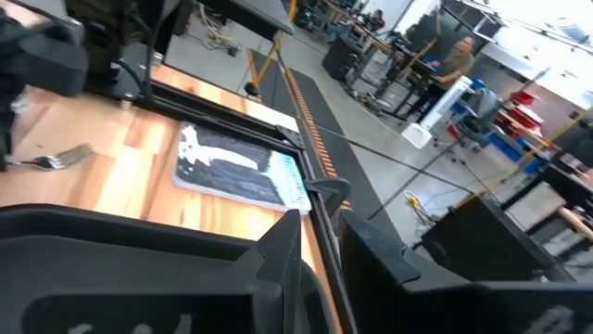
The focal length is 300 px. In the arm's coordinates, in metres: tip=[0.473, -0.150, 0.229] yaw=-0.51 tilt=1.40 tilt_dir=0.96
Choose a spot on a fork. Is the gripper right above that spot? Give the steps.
Fork: at (50, 162)
Going straight down, the gripper lands: below the image
Gap right in the image ~ -0.196 m
Gap up in the image ~ 0.201 m
Image right, in the arm's axes = (cos(yaw), sin(yaw)) = (cos(-0.51), sin(-0.51)) = (0.873, -0.488)
Image up, in the arm's axes = (-sin(yaw), cos(yaw)) = (0.488, 0.873)
Move = gap right * image right + gap up * image up = -0.196 * (0.873, -0.488) + 0.201 * (0.488, 0.873) = (-0.073, 0.271) m
New position = tip + move = (0.473, -0.150) + (-0.073, 0.271) = (0.400, 0.121) m
Length of the move = sqrt((-0.073)**2 + 0.271**2) = 0.281 m
Lined up (within 0.02 m)? 0.281 >= 0.02, so no
